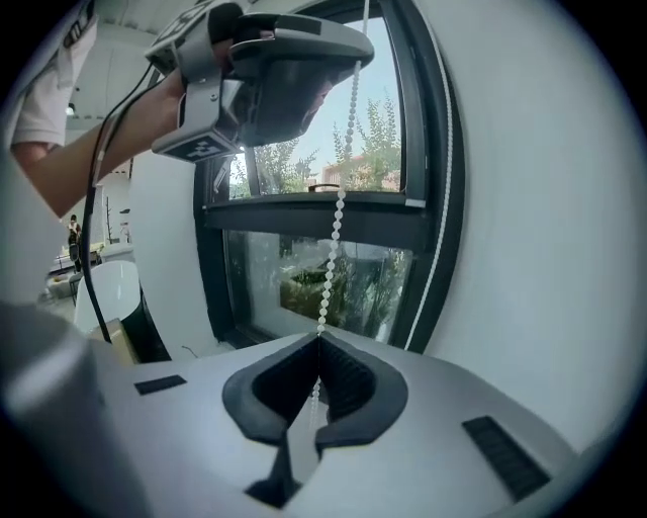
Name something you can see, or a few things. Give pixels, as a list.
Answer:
- white beaded pull chain (336, 234)

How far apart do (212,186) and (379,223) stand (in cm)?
64.2

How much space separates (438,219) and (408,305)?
19.6 cm

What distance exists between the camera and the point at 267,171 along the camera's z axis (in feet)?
2.027

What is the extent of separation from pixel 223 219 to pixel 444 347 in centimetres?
65.0

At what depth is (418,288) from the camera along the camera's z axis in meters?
0.254

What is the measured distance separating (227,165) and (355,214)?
638mm

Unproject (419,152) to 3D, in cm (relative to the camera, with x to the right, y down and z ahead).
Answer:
(16.0, -17.3, 19.9)

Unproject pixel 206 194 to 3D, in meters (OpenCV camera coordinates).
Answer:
(-0.454, -0.239, 0.484)

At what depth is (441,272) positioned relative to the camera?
0.192 meters

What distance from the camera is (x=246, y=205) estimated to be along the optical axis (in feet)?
1.307

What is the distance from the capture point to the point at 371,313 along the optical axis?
1.466ft

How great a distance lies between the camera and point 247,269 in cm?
67.2

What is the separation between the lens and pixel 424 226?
0.780 ft

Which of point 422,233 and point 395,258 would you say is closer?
point 422,233

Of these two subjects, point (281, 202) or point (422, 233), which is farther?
point (281, 202)

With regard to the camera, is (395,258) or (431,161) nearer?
(431,161)

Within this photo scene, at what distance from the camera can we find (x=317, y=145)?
1.585 feet
